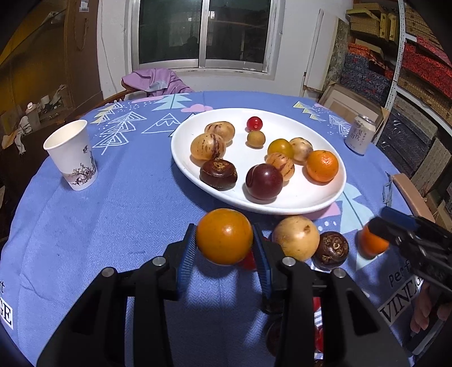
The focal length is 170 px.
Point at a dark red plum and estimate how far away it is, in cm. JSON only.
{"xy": [264, 181], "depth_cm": 16.9}
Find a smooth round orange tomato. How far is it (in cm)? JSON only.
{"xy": [224, 237], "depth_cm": 9.8}
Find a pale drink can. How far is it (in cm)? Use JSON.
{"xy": [360, 134], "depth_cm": 29.8}
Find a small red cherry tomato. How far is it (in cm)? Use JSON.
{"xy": [254, 123], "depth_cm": 29.3}
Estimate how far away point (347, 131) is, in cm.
40.8
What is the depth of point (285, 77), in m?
1.19
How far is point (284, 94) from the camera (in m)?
1.30
